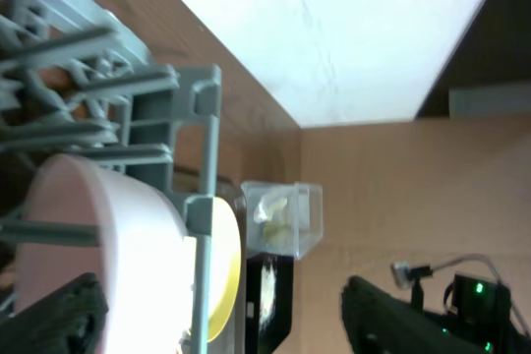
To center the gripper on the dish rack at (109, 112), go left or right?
left
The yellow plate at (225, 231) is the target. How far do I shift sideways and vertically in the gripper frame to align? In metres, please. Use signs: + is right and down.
[+0.003, +0.206]
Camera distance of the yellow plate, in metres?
0.471
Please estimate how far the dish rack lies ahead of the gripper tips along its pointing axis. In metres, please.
0.198
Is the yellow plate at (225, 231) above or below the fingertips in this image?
above
